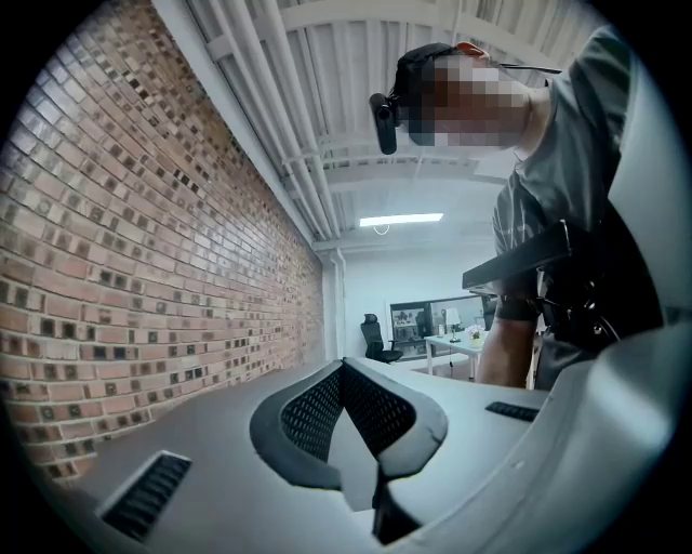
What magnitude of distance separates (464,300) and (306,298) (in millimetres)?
3364

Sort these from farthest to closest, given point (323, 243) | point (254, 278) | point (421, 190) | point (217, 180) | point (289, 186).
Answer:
point (323, 243), point (421, 190), point (289, 186), point (254, 278), point (217, 180)

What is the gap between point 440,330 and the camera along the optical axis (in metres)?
2.11

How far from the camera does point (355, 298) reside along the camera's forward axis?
10.767 feet

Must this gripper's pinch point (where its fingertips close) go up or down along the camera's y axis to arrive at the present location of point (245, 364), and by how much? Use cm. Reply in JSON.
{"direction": "down", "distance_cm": 55.4}

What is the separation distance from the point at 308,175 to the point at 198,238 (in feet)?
3.98

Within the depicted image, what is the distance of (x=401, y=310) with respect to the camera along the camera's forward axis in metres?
3.29

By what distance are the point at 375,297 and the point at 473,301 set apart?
7.590 feet

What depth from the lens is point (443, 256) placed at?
3295 mm

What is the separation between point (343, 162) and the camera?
72.40 inches

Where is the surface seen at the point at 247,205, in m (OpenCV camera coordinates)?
(-0.752, -0.517, 1.071)

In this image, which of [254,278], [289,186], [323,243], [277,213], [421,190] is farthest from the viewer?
[323,243]

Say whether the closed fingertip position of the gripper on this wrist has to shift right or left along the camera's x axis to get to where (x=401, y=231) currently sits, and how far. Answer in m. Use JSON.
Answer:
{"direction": "right", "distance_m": 0.996}

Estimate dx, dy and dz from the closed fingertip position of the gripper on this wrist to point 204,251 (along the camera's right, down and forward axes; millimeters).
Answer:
(-754, -168, 588)

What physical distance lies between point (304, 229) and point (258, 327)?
1.69m

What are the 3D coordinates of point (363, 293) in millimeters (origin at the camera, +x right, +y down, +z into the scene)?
(347, 415, 3289)

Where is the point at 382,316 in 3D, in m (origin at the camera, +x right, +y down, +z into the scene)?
(0.709, 0.864, 3.169)

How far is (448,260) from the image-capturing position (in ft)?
10.73

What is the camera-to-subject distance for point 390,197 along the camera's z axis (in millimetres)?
2411

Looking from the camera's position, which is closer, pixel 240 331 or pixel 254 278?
pixel 240 331

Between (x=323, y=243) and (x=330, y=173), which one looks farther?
(x=323, y=243)

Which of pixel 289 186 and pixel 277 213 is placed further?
pixel 289 186

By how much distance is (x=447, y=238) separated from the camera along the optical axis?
108.91 inches

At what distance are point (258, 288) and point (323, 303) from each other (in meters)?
2.25

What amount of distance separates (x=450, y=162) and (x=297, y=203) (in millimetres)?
2196

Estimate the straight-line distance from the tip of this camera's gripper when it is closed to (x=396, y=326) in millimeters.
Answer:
3444

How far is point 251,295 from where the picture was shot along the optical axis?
3.559 ft
